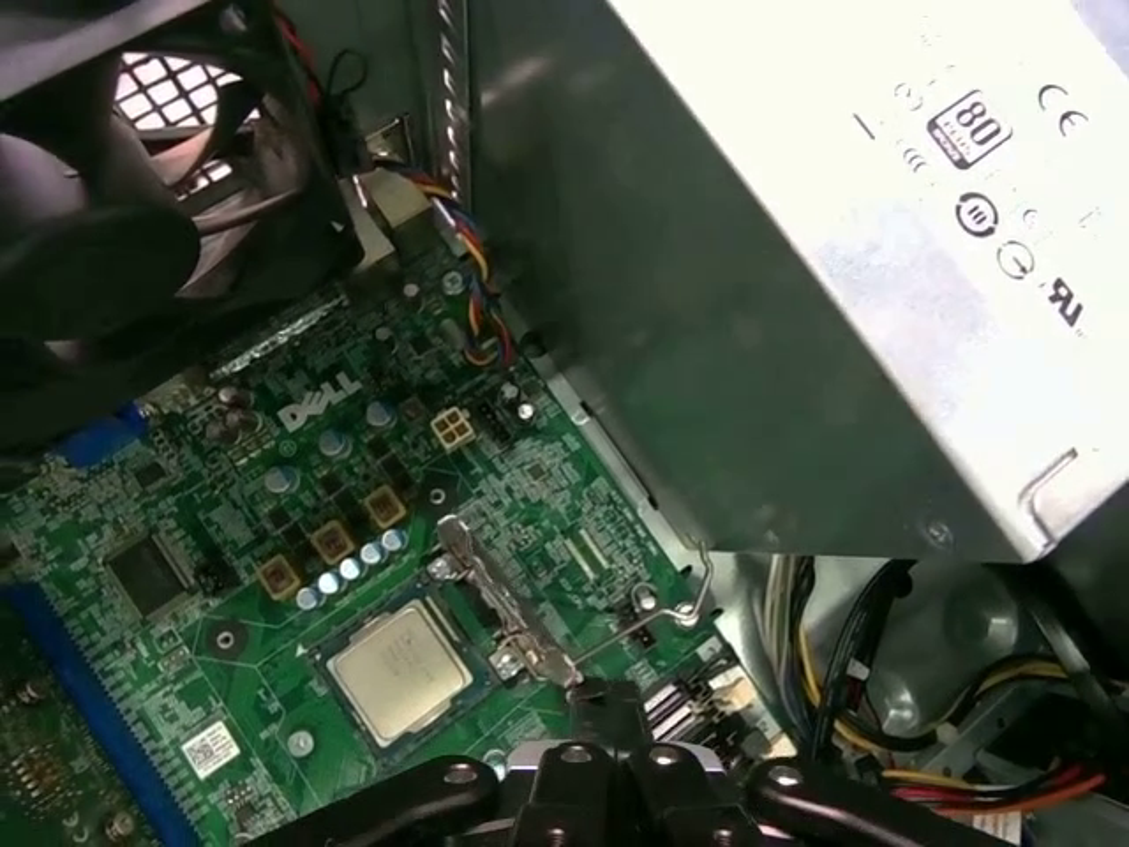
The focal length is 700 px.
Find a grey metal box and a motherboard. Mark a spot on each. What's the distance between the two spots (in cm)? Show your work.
Grey metal box: pixel (817, 233), depth ≈ 9.4 cm
Motherboard: pixel (358, 554), depth ≈ 21.3 cm
Offset across the image ≈ 11.7 cm
Depth offset = 21.3 − 9.4 = 11.9 cm
Straight-line distance = √(offset across the image² + depth offset²) = √(11.7² + 11.9²) = 16.7 cm
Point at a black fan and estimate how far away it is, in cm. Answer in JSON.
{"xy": [131, 272], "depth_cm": 12.7}
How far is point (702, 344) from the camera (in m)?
0.135
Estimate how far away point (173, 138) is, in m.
0.143
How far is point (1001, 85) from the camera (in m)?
0.101
